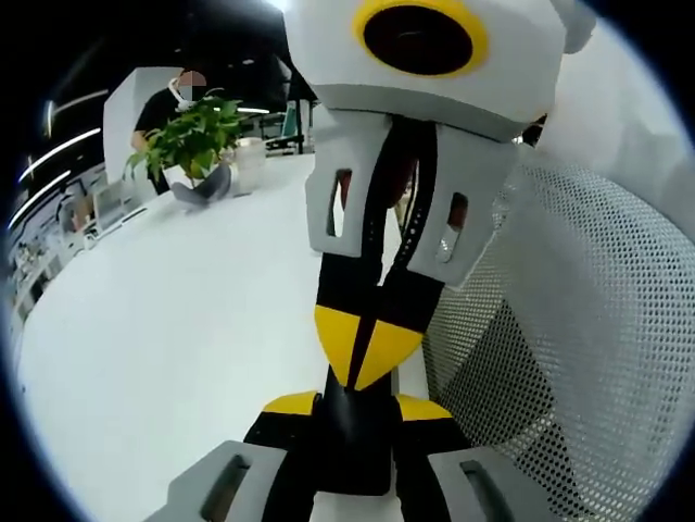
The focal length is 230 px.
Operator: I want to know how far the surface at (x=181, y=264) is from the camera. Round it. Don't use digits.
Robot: ten inches
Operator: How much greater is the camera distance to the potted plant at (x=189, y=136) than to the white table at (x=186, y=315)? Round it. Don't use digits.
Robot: eight inches
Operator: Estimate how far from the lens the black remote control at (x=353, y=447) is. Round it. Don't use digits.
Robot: three inches
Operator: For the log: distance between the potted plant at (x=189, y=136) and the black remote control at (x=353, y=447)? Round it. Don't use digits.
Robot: twenty-six inches
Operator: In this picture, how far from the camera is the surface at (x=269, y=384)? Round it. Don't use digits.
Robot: five inches
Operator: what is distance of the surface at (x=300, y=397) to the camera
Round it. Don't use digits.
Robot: four inches
